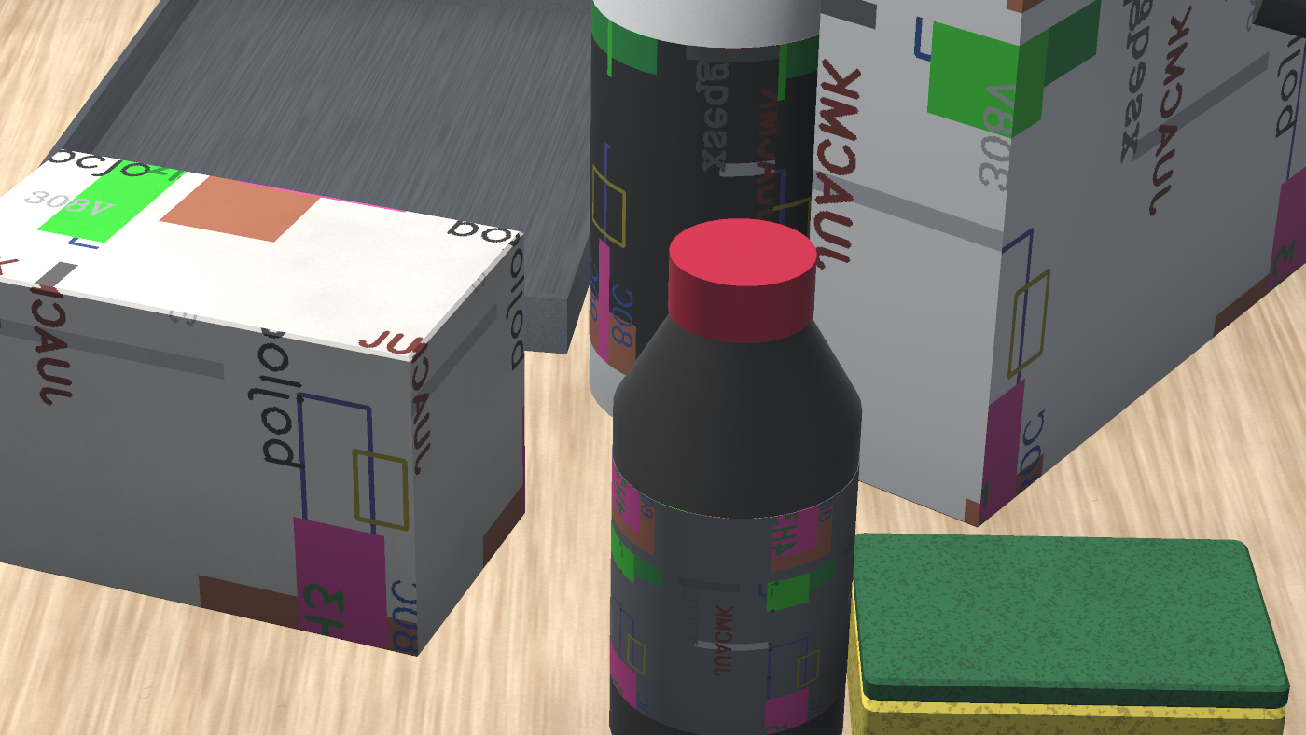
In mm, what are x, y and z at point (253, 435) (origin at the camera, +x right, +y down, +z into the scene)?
(-90, 15, 658)

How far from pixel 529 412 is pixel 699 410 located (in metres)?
0.183

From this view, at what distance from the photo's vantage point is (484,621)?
0.686 meters

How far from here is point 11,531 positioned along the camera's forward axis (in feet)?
2.287

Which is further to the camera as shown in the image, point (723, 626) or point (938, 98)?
point (938, 98)

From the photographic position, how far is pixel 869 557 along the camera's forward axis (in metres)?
0.652

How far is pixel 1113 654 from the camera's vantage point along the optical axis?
2.038 feet

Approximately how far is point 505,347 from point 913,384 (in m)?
0.103

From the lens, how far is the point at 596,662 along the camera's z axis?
2.206 ft

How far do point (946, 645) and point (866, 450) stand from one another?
0.395 ft

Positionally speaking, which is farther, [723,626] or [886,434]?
[886,434]

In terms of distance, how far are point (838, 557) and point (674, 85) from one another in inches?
5.83

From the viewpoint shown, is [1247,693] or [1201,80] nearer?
[1247,693]

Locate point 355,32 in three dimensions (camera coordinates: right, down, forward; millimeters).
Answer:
(-99, -112, 981)

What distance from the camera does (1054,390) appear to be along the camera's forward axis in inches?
28.95

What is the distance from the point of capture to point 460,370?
26.15 inches

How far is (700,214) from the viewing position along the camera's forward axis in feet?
2.380
